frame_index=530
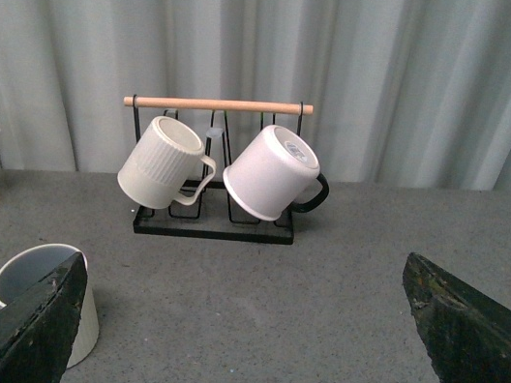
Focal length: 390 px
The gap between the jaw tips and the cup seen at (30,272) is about 0.341 meters.
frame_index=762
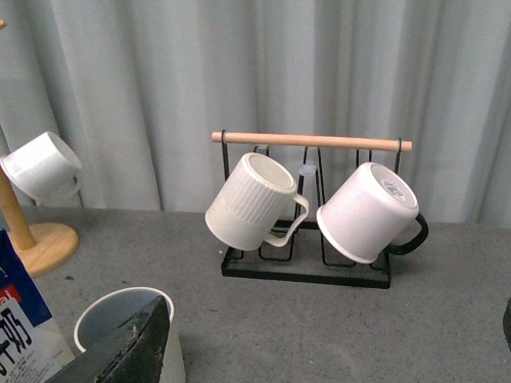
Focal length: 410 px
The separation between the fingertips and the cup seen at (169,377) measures 0.315 meters.
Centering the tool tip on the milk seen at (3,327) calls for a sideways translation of 0.211 meters to the left.
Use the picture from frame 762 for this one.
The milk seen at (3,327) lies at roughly 0.281 meters from the camera.
